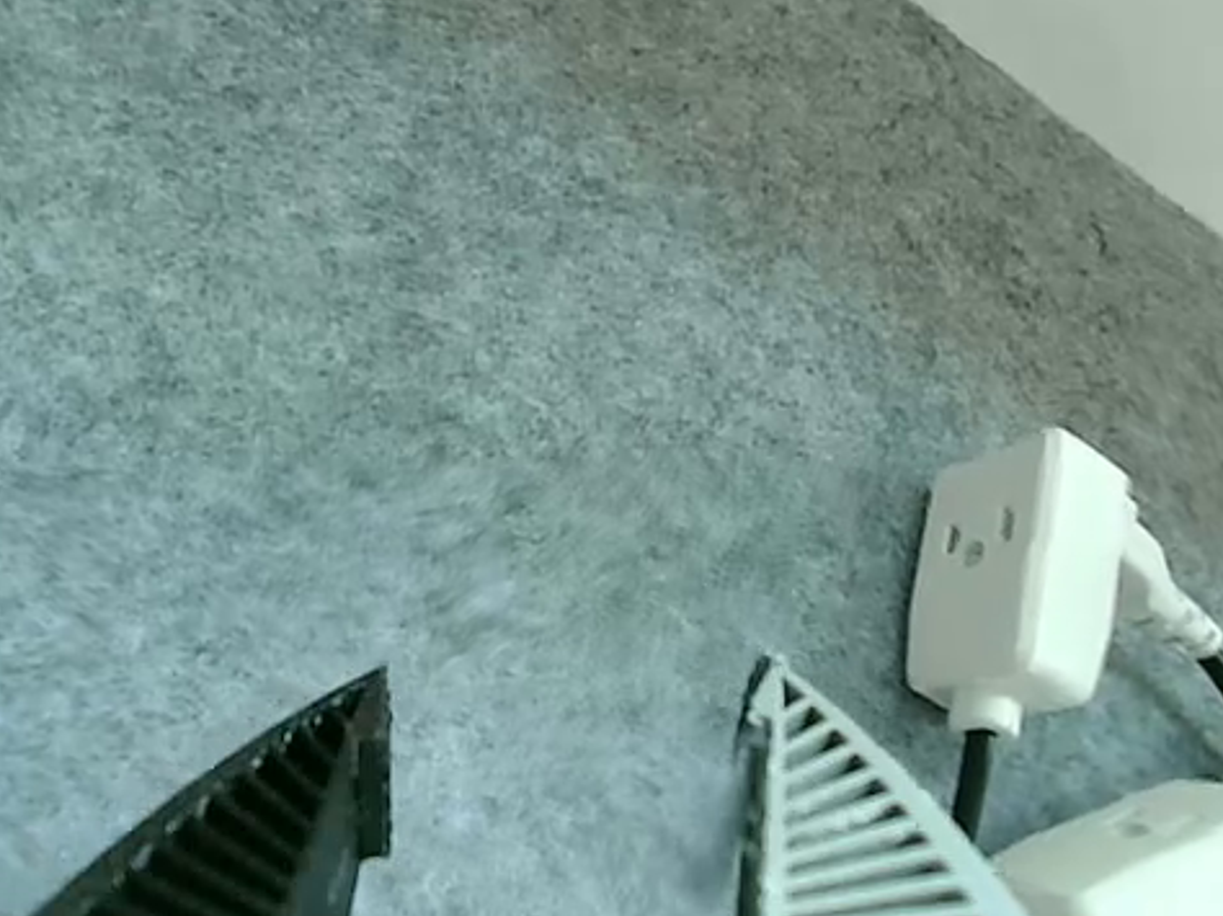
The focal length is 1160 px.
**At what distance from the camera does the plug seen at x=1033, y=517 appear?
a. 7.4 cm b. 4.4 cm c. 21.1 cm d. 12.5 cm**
c

